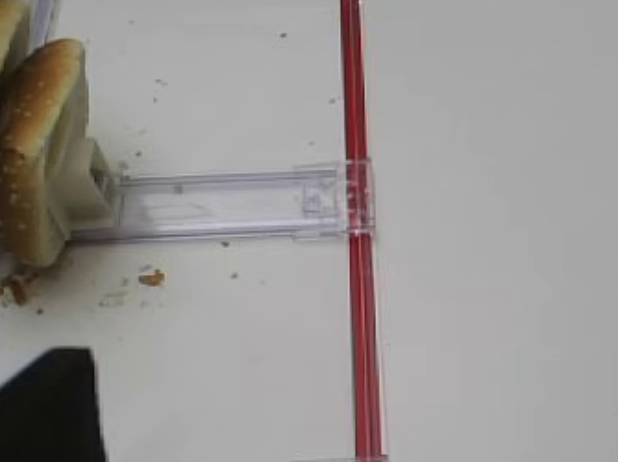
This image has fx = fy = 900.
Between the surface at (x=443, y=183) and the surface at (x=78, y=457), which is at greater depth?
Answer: The surface at (x=443, y=183) is the farther one.
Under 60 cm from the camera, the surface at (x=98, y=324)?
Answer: yes
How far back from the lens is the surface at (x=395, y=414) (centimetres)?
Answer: It's about 35.5 cm away.
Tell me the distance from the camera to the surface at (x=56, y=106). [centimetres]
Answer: I'd estimate 34.1 cm.
